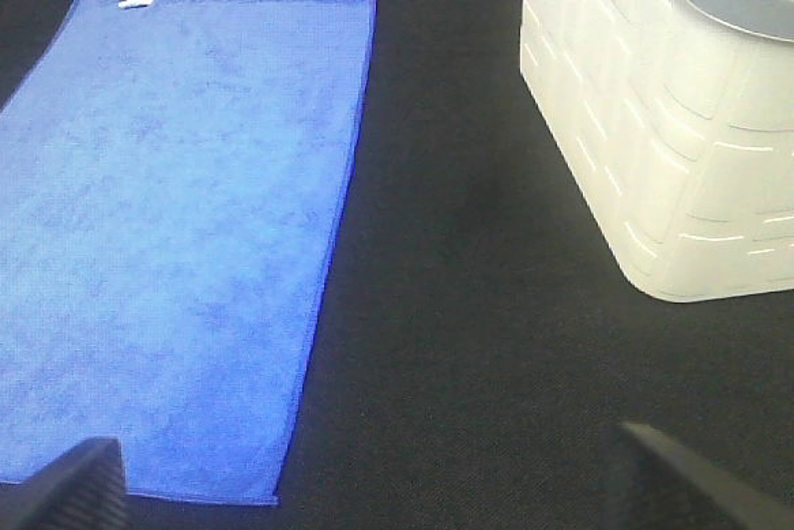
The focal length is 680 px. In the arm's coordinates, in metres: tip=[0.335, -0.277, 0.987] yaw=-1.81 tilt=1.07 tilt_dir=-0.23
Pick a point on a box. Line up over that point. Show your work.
Box: pixel (677, 136)
Spot straight below the gripper: below the image
Offset right in the image ~ 0.156 m
Offset up in the image ~ 0.219 m
Image right, in the arm's axes = (cos(yaw), sin(yaw)) = (cos(-1.81), sin(-1.81)) = (-0.237, -0.972)
Image up, in the arm's axes = (-sin(yaw), cos(yaw)) = (0.972, -0.237)
Move = offset right * image right + offset up * image up = 0.156 * (-0.237, -0.972) + 0.219 * (0.972, -0.237) = (0.176, -0.204) m
Goal = tip + move = (0.335, -0.277) + (0.176, -0.204) = (0.511, -0.481) m
Length of the move = sqrt(0.176**2 + (-0.204)**2) = 0.269 m
Lined up before moving (within 0.02 m)? 0.269 >= 0.02, so no
